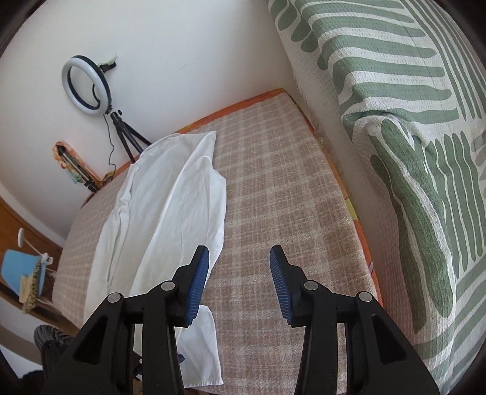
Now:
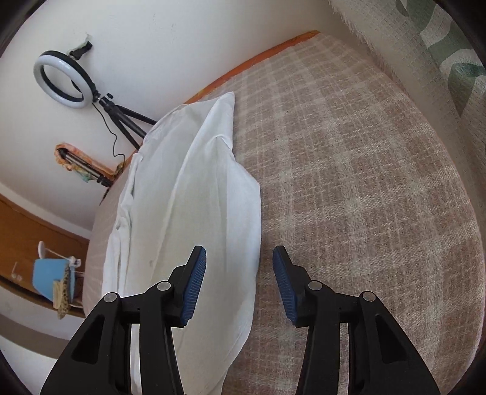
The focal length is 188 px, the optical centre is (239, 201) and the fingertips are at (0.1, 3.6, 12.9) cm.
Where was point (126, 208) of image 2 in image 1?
[126, 201]
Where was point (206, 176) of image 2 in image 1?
[196, 182]
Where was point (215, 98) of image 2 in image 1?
[203, 133]
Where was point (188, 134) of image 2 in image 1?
[182, 155]
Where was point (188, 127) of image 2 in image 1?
[181, 150]
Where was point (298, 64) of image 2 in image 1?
[260, 117]
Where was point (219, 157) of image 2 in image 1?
[206, 167]
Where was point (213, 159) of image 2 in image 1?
[203, 168]
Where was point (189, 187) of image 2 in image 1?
[182, 190]
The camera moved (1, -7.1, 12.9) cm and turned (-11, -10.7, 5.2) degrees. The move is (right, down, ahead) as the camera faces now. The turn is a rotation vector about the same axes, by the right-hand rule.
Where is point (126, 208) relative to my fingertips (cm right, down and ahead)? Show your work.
In image 1: (126, 201)
Lens distortion: too large to triangulate
Estimated depth ≈ 29.8 cm
Right of the camera ≈ -20.8 cm
Down from the camera ≈ 1.3 cm
Offset = (right, down, depth) − fingertips = (-20.8, 1.3, 29.8) − (0.1, 3.6, 12.9) = (-20.9, -2.3, 16.9) cm
Between the fingers? no
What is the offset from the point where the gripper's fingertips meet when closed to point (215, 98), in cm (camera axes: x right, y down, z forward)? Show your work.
In image 1: (203, 133)
Lens distortion: too large to triangulate
Estimated depth ≈ 28.2 cm
Right of the camera ≈ -4.1 cm
Down from the camera ≈ -17.5 cm
Offset = (right, down, depth) − fingertips = (-4.1, -17.5, 28.2) − (0.1, 3.6, 12.9) = (-4.2, -21.1, 15.3) cm
Between the fingers? no
